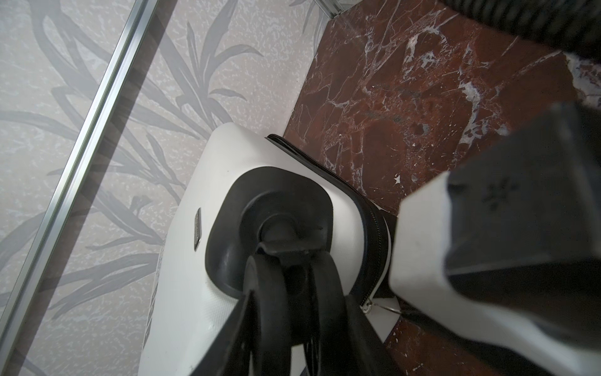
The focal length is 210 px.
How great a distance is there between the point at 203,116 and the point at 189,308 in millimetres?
495

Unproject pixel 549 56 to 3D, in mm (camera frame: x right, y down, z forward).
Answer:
(262, -128, 221)

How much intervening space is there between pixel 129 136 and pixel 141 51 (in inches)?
6.90

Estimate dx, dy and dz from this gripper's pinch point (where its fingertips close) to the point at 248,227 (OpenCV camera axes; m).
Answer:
(-0.030, -0.028, 0.034)

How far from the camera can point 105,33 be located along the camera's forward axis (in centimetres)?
42.6

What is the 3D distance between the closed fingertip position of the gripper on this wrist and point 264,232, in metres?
0.043

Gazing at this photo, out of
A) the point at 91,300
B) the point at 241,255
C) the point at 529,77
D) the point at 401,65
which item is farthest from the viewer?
the point at 91,300

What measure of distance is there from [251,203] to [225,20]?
59.8 centimetres

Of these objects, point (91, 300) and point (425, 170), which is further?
point (91, 300)

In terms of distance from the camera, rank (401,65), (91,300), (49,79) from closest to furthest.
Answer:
(401,65), (49,79), (91,300)

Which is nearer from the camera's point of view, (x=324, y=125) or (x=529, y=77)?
(x=529, y=77)

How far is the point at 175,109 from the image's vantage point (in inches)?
20.30

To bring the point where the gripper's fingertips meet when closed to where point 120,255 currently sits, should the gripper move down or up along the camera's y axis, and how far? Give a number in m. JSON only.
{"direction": "down", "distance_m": 0.102}

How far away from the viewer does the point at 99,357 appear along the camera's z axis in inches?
20.55

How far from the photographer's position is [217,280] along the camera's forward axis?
0.428ft

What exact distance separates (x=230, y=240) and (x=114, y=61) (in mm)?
508

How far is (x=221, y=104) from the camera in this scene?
56.8 centimetres

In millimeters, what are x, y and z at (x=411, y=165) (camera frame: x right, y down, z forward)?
(159, -29, 298)

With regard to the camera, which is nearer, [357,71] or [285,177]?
[285,177]

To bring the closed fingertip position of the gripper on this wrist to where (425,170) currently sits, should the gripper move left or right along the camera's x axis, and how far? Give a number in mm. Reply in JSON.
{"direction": "right", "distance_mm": 169}

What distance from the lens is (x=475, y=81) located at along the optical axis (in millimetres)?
269

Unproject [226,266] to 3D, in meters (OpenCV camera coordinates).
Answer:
(-0.045, 0.045, 0.129)

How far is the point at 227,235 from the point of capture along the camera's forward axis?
0.432 feet

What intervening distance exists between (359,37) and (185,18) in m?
0.409

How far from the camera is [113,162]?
1.544ft

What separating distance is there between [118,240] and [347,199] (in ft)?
1.915

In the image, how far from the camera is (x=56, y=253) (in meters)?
0.448
